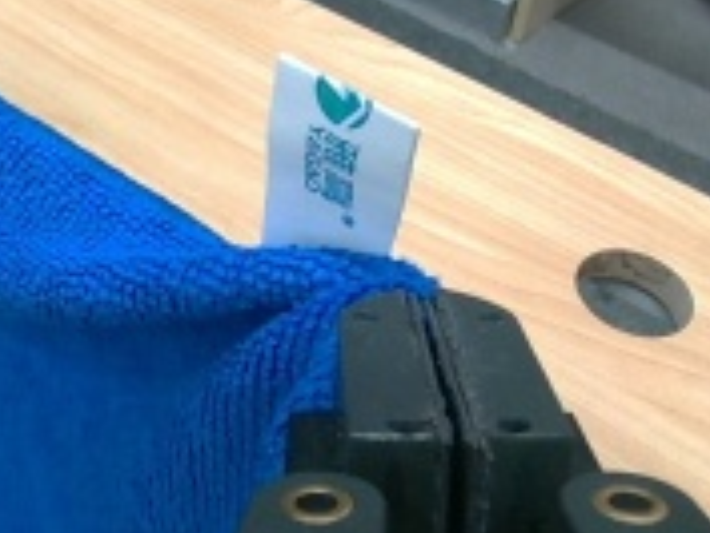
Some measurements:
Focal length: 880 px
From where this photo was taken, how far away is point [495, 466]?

77 mm.

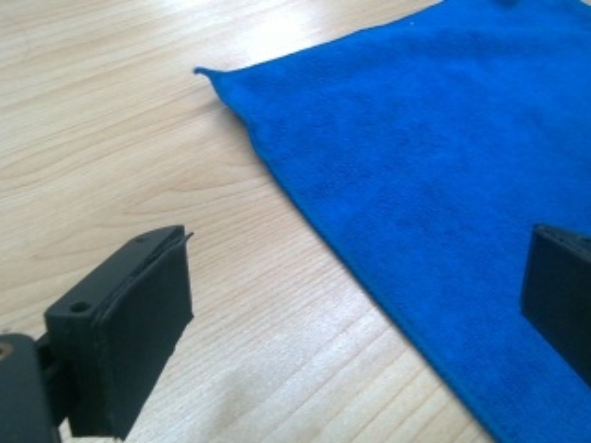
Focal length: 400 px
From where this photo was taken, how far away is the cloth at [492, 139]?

222 mm.

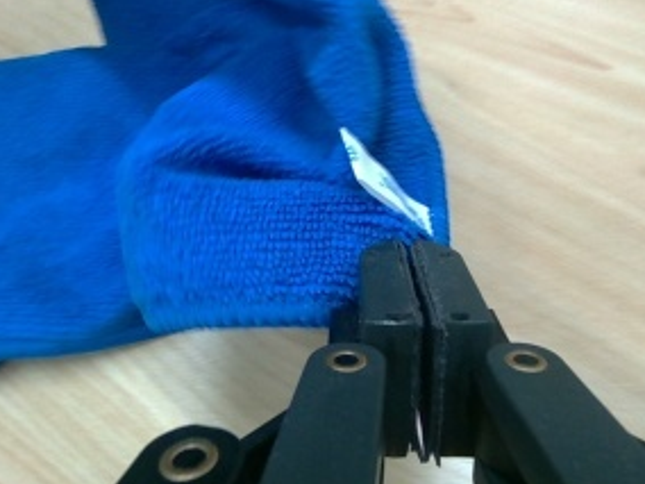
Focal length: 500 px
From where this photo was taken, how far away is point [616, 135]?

197 mm.

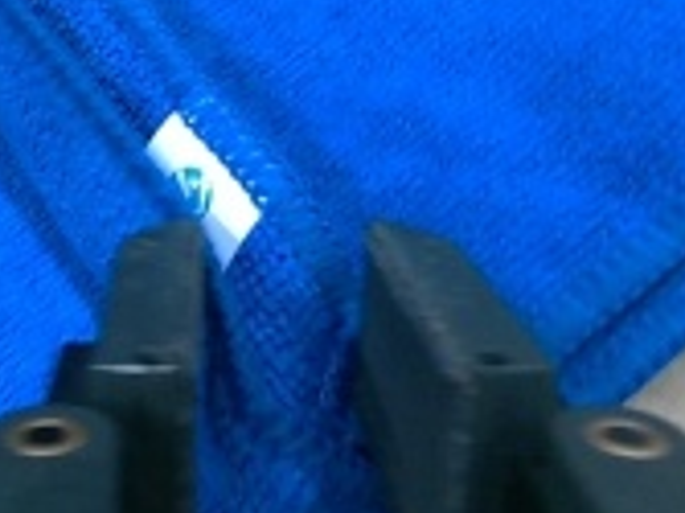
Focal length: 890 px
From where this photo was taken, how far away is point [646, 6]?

141 mm.

